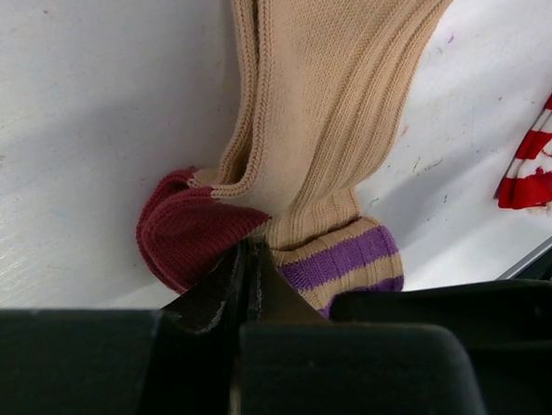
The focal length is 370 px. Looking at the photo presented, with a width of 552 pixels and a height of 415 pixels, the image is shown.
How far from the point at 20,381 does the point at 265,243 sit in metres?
0.111

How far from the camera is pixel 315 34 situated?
0.113 metres

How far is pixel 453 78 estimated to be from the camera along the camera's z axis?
170 millimetres

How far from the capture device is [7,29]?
3.06 inches

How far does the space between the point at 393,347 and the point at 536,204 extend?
301 mm

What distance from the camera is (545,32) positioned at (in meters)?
0.189

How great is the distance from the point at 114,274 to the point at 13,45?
7.7 cm

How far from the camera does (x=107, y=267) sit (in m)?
0.124

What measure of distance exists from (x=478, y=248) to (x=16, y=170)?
326mm

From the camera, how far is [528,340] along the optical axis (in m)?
0.132

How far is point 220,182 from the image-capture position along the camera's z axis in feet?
0.375

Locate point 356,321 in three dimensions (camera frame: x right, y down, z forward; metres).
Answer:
(0.031, 0.045, 0.144)

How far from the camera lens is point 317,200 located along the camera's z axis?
15.0cm

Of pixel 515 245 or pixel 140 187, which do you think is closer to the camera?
pixel 140 187

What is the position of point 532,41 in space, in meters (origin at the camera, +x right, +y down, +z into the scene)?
(0.132, -0.085, 0.188)

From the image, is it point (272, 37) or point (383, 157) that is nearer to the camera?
point (272, 37)

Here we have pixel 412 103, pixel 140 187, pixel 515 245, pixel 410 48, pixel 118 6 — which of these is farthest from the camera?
pixel 515 245

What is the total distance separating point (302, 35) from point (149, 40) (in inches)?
1.78

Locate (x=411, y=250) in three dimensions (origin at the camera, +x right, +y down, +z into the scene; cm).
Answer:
(9.0, 2.8, 24.3)

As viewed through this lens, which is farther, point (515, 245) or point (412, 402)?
point (515, 245)

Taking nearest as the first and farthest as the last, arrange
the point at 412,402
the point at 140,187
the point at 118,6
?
the point at 412,402 → the point at 118,6 → the point at 140,187

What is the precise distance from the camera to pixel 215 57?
4.15 inches

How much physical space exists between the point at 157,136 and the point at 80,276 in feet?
0.180
